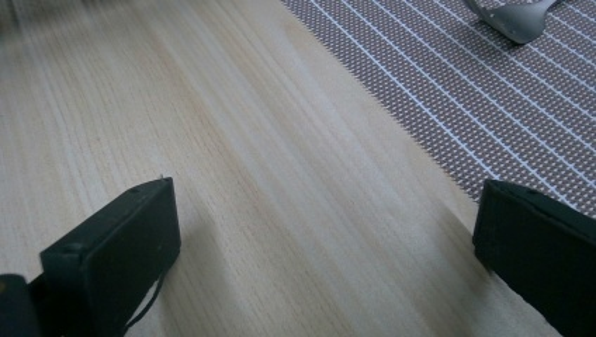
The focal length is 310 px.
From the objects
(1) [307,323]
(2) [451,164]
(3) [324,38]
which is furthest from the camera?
(3) [324,38]

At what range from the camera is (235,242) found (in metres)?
0.096

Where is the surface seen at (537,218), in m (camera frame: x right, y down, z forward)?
(0.049, 0.010, 0.062)

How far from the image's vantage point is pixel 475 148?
0.110 m

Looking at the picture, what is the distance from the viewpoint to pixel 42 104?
0.394 ft

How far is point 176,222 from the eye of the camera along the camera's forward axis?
0.082m

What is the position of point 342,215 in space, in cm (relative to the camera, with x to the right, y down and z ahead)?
(1.5, 1.5, 10.0)

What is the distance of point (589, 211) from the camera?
99mm

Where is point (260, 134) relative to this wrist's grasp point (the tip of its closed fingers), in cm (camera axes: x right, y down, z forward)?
(-2.2, -1.9, 0.1)

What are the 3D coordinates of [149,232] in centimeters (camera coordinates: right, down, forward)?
(-3.4, 1.5, 7.0)

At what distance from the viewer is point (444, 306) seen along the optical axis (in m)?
0.087

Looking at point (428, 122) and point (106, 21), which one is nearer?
point (428, 122)

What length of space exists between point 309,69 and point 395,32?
45 mm

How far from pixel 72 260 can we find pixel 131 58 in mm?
107

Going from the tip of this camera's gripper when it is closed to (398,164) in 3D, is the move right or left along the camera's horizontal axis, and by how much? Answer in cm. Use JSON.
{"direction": "right", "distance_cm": 2.7}

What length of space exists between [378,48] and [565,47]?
8.2cm

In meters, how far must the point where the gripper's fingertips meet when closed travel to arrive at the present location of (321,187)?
0.009

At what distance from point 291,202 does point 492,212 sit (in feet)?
0.186

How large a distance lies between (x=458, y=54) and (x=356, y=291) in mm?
108

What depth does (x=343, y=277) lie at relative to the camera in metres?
0.091

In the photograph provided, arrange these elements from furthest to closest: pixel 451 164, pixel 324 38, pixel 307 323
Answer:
1. pixel 324 38
2. pixel 451 164
3. pixel 307 323

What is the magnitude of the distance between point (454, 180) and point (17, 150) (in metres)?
0.157

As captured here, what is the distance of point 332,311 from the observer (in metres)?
0.087

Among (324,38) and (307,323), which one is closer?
(307,323)

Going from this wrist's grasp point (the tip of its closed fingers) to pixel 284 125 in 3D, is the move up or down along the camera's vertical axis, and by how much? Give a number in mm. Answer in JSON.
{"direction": "up", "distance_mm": 23}

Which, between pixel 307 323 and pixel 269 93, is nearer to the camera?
pixel 307 323

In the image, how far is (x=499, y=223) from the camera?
7.2 cm
